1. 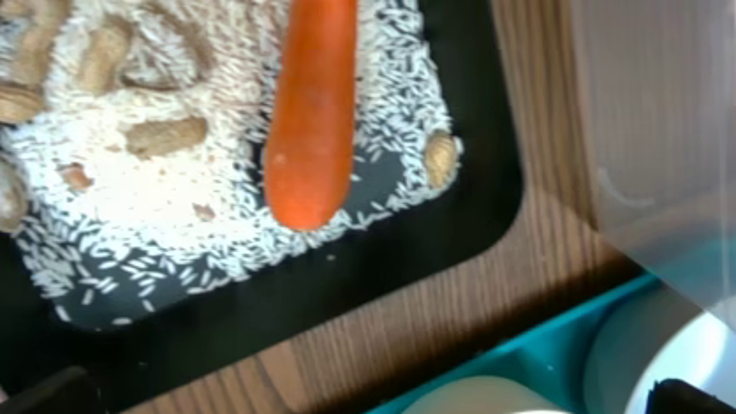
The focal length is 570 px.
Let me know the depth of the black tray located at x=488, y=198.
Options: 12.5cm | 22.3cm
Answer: 22.3cm
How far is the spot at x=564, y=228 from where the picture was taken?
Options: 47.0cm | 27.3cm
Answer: 27.3cm
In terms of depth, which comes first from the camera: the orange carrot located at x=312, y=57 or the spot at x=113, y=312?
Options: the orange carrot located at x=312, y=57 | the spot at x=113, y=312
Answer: the orange carrot located at x=312, y=57
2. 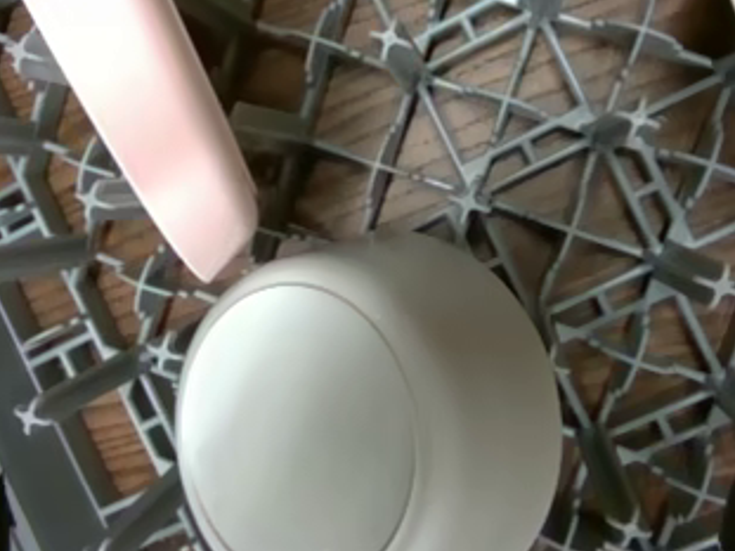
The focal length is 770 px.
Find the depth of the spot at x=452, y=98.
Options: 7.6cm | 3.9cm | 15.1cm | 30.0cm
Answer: 30.0cm
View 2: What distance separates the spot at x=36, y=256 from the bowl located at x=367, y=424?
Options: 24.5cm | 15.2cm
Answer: 15.2cm
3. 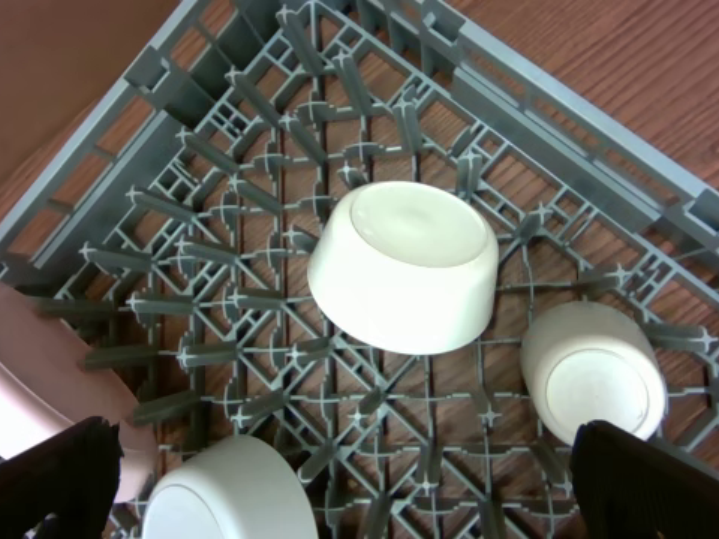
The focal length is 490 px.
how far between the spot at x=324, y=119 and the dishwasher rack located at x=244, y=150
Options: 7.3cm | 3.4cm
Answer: 7.3cm
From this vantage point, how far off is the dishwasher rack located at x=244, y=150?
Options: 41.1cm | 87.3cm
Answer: 41.1cm
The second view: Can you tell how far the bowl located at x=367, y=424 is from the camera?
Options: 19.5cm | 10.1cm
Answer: 19.5cm
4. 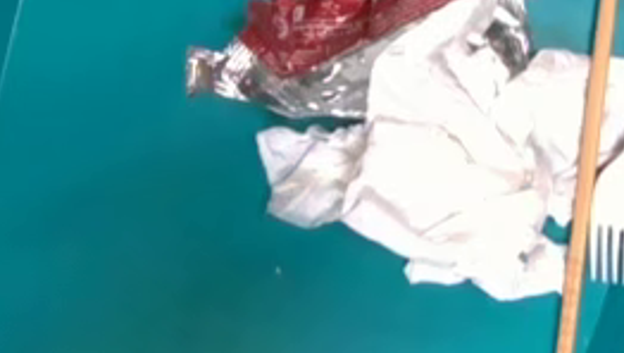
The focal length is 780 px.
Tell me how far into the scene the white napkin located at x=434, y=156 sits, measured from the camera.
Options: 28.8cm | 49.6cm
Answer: 28.8cm
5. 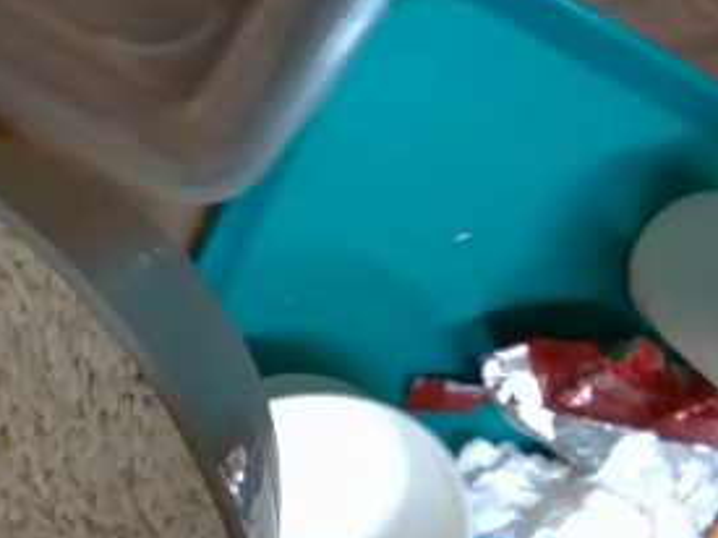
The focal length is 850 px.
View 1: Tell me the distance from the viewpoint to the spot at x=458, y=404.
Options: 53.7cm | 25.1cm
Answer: 25.1cm
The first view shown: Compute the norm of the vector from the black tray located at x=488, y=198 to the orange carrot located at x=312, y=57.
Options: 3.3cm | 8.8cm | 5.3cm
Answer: 8.8cm
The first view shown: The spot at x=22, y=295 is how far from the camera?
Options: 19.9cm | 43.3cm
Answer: 19.9cm
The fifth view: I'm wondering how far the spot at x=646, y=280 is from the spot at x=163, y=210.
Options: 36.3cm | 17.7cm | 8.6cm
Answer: 17.7cm
